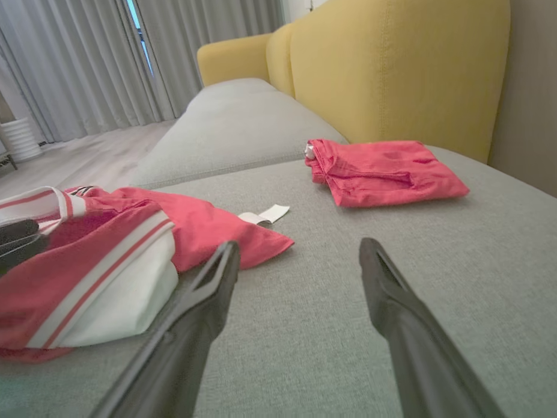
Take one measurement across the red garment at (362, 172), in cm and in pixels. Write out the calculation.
True size ≈ 16.3 cm
Endpoints: (311, 172), (454, 174)
Size in the image = √((454 − 311)² + (174 − 172)²) = 143 px
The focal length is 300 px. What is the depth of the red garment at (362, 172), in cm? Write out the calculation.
Depth = focal length × true size / size in the image = 300 × 16.3 / 143 = 34.2 cm
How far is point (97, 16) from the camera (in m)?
2.910
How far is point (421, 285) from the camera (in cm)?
23.4
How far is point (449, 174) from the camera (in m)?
0.326
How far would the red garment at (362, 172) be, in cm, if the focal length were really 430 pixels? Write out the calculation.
Depth = focal length × true size / size in the image = 430 × 16.3 / 143 = 49.0 cm
